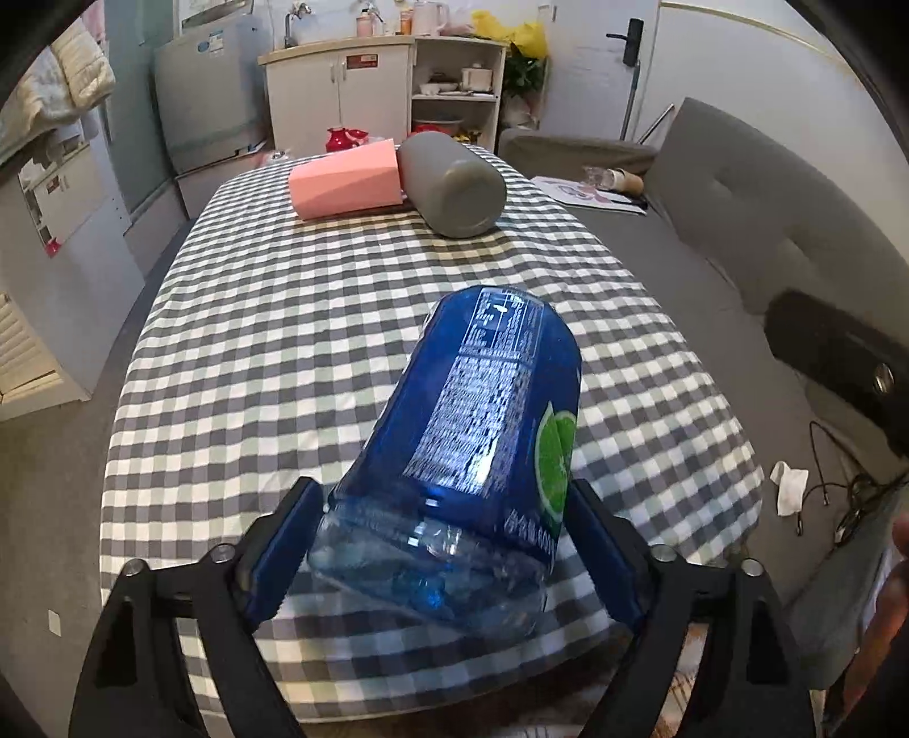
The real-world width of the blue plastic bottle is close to six centimetres.
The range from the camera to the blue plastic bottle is seven centimetres.
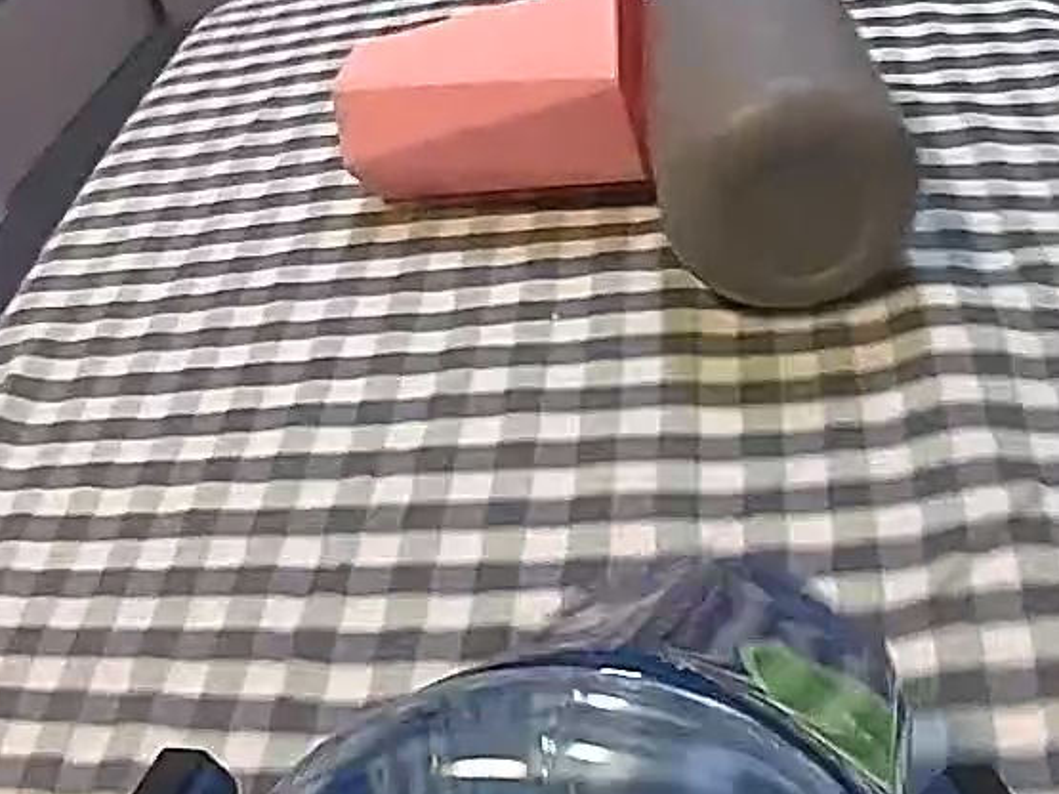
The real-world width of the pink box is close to six centimetres.
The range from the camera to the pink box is thirty-four centimetres.
